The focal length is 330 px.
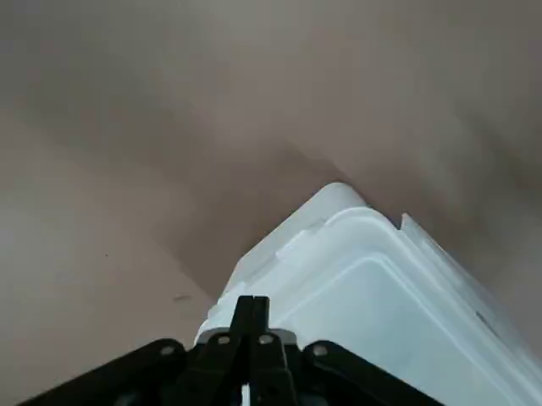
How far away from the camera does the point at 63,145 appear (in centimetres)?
29.3

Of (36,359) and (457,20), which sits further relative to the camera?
(36,359)

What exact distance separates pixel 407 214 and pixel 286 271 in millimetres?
157

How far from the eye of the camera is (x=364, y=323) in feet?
0.542

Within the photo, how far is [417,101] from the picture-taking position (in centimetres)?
26.0

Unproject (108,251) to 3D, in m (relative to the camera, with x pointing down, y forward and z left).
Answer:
(0.043, 0.322, 0.161)

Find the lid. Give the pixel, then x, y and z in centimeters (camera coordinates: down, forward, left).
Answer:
(381, 296), at (4.3, 15.9, -5.3)

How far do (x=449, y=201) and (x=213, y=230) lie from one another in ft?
0.688

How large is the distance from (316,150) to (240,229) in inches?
3.90

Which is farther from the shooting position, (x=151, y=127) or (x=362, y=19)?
(x=151, y=127)

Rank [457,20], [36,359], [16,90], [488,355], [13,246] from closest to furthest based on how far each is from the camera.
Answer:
[488,355], [457,20], [16,90], [13,246], [36,359]

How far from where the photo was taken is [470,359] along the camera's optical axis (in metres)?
0.167

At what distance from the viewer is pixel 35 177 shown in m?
0.305

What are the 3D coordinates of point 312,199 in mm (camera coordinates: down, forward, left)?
(-7, 281, -34)

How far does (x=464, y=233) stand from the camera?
0.946 ft

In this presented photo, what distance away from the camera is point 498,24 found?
9.44 inches

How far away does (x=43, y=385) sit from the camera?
38.1cm

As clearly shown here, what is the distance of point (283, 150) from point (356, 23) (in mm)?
111
